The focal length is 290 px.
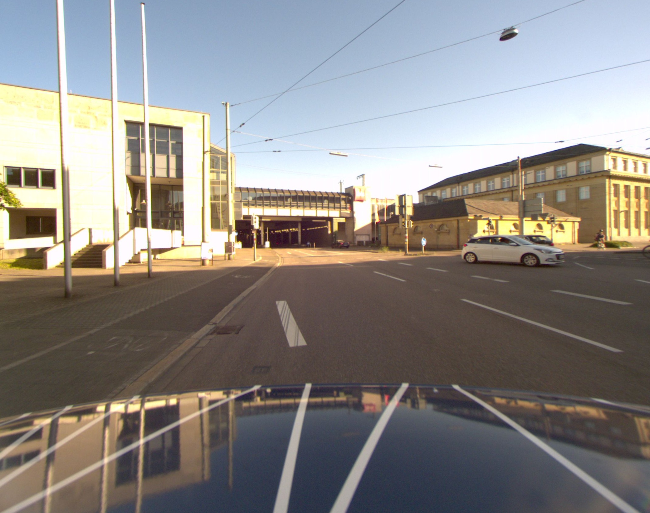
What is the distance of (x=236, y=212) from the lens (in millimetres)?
19526

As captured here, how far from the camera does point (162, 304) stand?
6.99 metres

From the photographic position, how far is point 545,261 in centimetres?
1253

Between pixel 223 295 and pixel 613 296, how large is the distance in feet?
32.6

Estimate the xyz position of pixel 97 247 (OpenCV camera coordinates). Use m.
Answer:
(-12.89, -0.52, 15.36)

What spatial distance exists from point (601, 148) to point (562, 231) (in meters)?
15.2

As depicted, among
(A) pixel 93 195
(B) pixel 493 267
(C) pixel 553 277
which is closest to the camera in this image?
(C) pixel 553 277

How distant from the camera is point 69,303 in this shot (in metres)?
6.90

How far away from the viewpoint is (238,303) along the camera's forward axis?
24.1 feet

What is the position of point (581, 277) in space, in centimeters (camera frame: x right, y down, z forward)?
(875, 70, 1048)

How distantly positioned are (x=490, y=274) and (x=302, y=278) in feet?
24.6

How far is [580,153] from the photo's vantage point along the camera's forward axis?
44450mm

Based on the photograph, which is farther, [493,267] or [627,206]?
[627,206]

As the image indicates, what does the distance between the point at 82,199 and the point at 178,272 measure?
1206 cm

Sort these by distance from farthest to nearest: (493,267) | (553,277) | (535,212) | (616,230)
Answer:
(616,230), (535,212), (493,267), (553,277)

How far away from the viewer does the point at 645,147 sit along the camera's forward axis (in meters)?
28.2

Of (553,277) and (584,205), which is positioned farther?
(584,205)

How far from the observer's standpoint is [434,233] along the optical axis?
3603 centimetres

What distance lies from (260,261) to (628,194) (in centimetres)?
5565

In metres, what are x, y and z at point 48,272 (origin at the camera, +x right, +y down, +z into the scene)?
(-13.01, 0.76, 12.70)

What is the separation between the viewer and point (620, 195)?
143 ft

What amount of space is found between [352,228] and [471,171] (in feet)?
108

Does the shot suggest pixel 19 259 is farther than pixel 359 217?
No
